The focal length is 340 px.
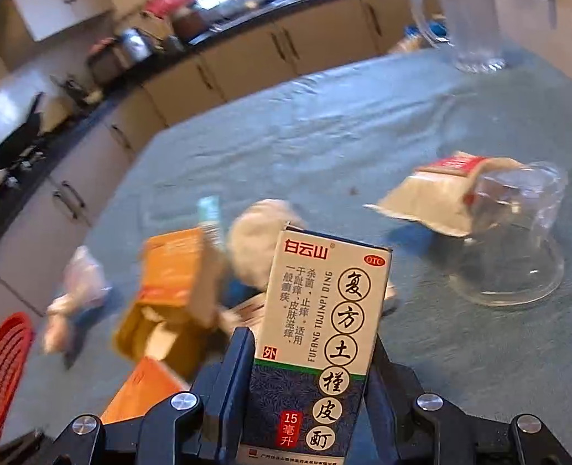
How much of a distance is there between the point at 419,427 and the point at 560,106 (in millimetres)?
389

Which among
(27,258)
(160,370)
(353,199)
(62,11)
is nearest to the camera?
(160,370)

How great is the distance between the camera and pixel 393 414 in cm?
7.2

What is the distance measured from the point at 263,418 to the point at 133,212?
41.2 centimetres

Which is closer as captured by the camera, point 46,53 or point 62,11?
point 62,11

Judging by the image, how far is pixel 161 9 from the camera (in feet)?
4.902

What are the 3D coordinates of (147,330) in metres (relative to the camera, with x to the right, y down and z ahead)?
(-0.109, 0.075, 0.242)

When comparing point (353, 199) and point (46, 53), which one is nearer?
point (353, 199)

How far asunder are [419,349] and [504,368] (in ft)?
0.167

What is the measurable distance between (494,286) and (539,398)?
7.7cm

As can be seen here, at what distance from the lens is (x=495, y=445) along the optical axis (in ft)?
0.186

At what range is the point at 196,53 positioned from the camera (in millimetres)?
1365

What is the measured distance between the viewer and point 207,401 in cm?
7.9

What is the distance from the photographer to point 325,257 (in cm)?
9.8

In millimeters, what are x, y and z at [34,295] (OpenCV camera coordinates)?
(-775, 181, 814)

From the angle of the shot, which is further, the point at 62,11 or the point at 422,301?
the point at 62,11

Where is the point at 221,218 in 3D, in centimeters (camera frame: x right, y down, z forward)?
(-6.5, -1.4, 33.7)

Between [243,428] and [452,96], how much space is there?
0.403 metres

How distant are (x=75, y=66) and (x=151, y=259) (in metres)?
2.164

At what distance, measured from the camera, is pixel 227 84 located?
1468 millimetres

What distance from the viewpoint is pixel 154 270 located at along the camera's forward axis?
0.211 metres

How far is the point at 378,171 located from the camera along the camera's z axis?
0.977 feet

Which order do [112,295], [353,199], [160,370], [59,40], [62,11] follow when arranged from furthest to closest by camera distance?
[59,40] > [62,11] > [112,295] > [353,199] > [160,370]
